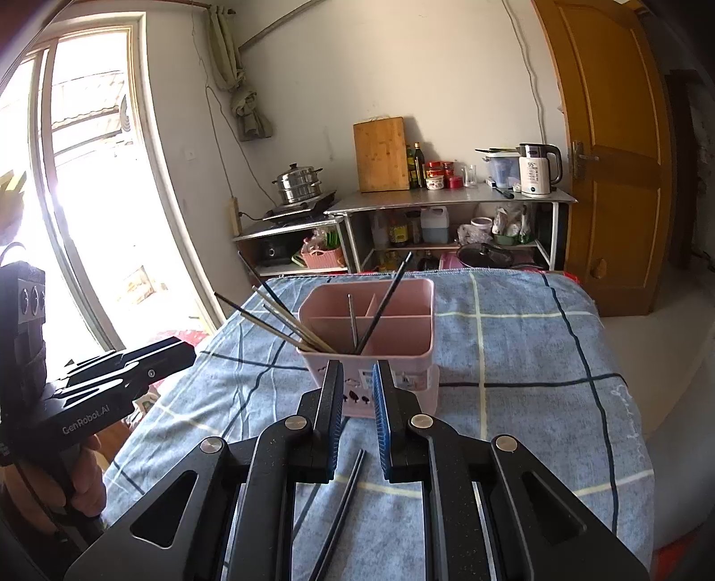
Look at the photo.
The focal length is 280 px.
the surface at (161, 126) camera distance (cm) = 94.7
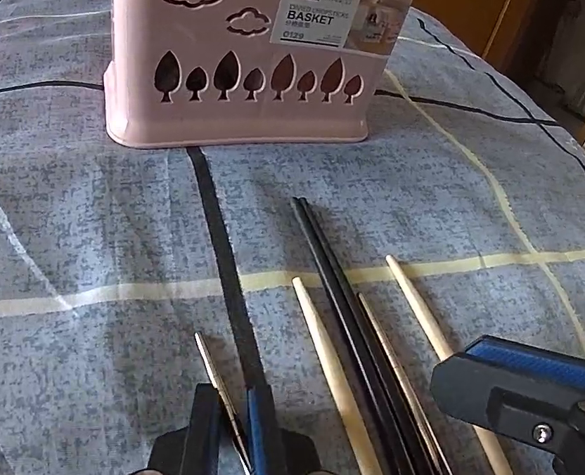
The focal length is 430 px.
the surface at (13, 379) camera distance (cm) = 10.6
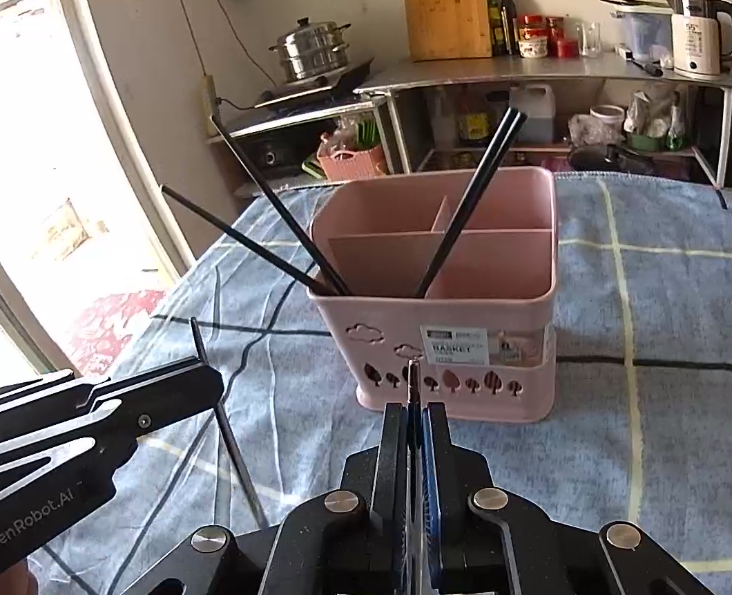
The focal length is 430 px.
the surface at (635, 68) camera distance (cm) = 92.1
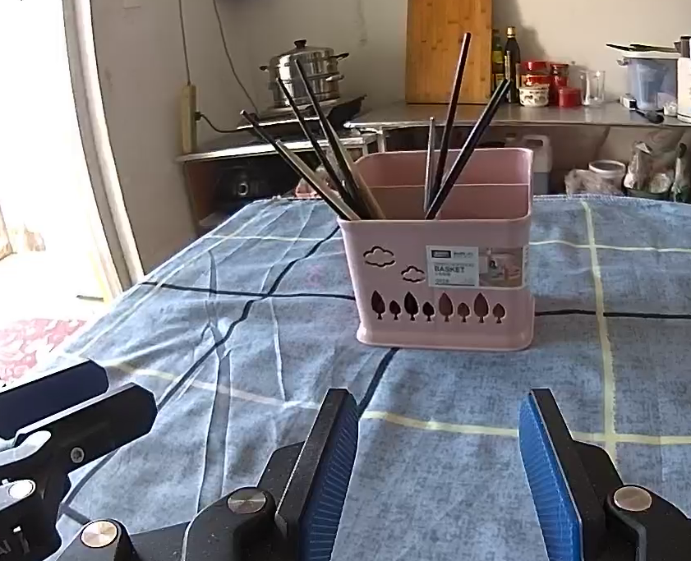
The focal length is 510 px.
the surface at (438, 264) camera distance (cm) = 37.4
